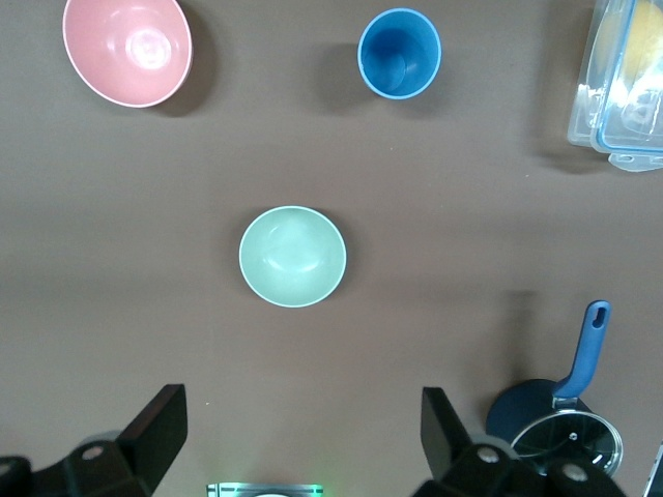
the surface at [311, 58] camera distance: 48.8 cm
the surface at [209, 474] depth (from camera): 67.2 cm
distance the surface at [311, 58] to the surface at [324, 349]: 40.4 cm
